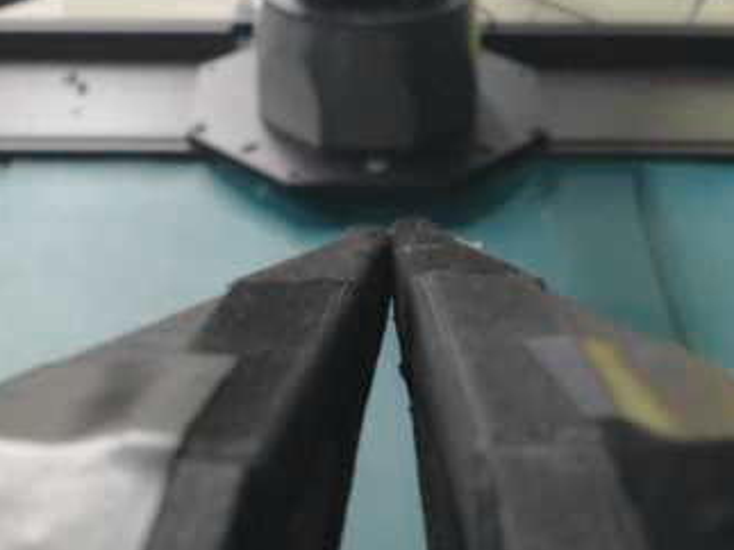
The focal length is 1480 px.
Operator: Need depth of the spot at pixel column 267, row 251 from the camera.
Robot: Approximately 68.4 centimetres
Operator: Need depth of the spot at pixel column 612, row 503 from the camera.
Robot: Approximately 7.5 centimetres
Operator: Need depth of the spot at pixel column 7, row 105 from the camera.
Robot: Approximately 81.3 centimetres
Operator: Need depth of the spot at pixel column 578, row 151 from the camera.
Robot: Approximately 76.3 centimetres
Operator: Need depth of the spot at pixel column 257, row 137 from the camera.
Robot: Approximately 73.7 centimetres
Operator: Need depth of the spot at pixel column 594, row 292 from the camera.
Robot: Approximately 65.6 centimetres
